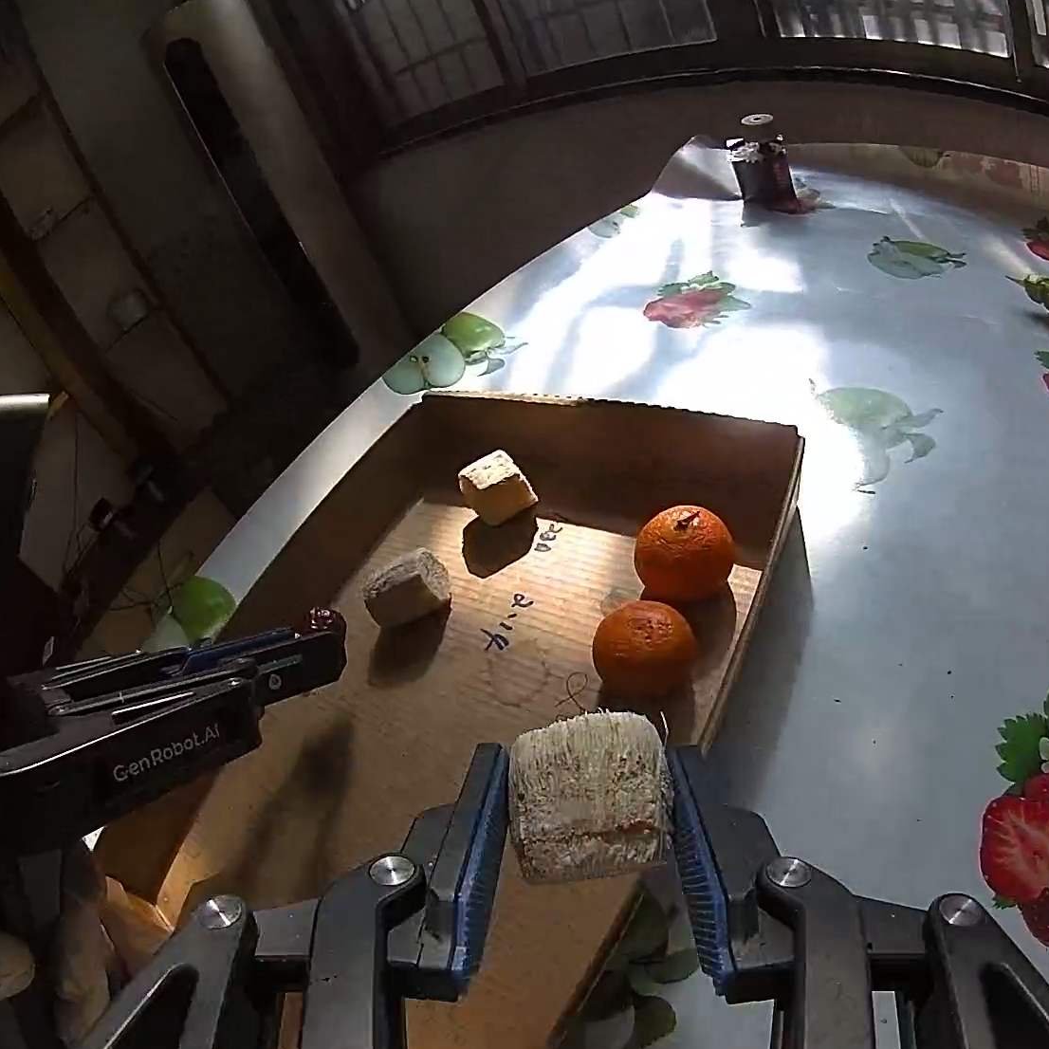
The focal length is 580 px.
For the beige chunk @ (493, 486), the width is 27 mm.
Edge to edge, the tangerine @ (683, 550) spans 35 mm.
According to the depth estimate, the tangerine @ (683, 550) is 194 mm from the camera.
